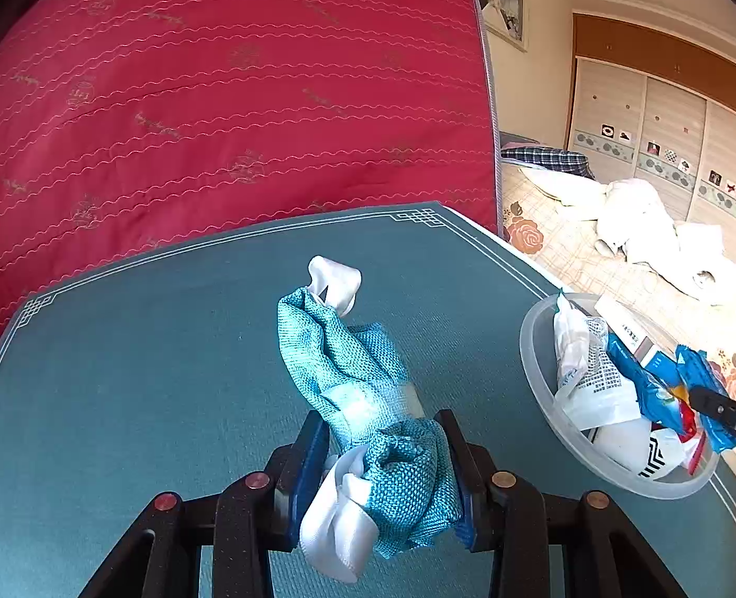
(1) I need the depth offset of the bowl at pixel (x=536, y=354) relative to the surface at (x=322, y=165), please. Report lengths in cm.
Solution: -35.1 centimeters
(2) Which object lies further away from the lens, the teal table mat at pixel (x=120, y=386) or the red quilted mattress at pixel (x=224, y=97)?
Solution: the red quilted mattress
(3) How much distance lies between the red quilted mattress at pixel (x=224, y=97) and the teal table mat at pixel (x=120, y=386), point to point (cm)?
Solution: 50.3 centimeters
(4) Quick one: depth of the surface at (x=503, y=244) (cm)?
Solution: 44.9 centimeters
